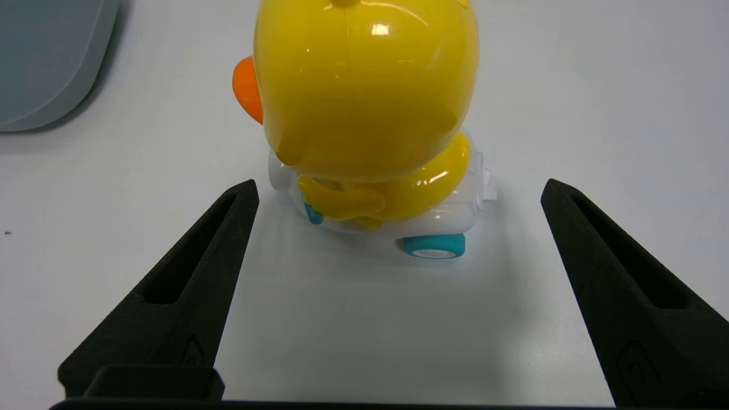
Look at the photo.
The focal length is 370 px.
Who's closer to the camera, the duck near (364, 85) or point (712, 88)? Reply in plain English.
I'd say the duck near (364, 85).

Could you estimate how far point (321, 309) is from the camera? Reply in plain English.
Looks like 0.164 m.

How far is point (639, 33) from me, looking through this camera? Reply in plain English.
Looks like 0.191 m.

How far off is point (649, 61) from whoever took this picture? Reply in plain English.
About 0.184 m from the camera.

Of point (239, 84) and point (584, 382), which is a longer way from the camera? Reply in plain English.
It would be point (584, 382).

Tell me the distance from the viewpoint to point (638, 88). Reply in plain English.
The depth is 0.180 m.

